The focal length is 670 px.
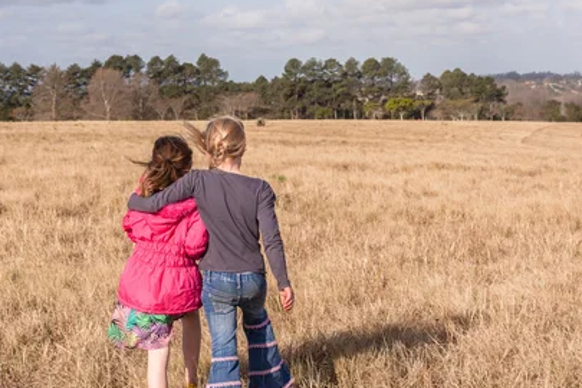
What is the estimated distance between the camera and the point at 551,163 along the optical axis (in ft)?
86.9

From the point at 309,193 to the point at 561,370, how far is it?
29.9 ft

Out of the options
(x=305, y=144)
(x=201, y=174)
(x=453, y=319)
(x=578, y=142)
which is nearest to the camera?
(x=201, y=174)

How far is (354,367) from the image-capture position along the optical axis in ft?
14.3

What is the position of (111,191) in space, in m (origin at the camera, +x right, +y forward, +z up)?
(-3.34, 12.32, 0.04)

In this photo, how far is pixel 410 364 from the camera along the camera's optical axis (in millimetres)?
4439

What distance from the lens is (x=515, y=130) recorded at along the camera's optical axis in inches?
2574

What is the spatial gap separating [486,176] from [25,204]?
1250cm

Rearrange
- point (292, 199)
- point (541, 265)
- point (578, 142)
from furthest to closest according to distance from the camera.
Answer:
1. point (578, 142)
2. point (292, 199)
3. point (541, 265)

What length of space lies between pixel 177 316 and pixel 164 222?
49cm

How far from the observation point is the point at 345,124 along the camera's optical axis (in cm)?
6568

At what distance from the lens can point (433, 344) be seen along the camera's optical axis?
4947 mm

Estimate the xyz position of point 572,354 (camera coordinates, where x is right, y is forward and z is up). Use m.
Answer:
(1.87, 4.58, -1.07)

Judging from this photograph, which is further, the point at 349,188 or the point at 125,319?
the point at 349,188

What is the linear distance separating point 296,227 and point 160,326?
622 cm

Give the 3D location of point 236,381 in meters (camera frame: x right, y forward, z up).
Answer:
(-0.28, 3.44, -0.97)

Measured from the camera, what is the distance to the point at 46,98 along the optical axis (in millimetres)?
75817

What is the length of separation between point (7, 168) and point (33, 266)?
956cm

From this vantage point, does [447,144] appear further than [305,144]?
Yes

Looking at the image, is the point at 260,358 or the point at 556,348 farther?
the point at 556,348

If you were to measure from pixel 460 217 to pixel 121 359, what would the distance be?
303 inches

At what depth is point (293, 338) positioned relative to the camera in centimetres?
496

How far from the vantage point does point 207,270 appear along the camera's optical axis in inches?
135
